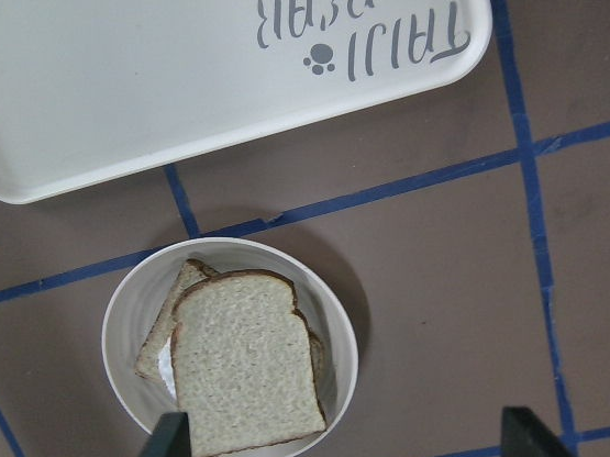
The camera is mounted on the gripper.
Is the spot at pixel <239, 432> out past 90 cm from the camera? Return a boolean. false
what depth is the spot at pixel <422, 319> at 39.0 cm
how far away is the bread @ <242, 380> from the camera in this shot 37.1 cm
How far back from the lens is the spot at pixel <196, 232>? 38.8 cm
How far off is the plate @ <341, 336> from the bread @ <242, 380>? 8.0 cm
